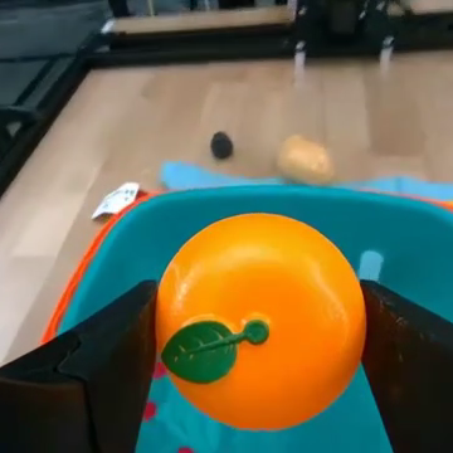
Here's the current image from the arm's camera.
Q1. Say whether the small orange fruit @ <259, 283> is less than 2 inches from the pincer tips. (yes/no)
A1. Yes

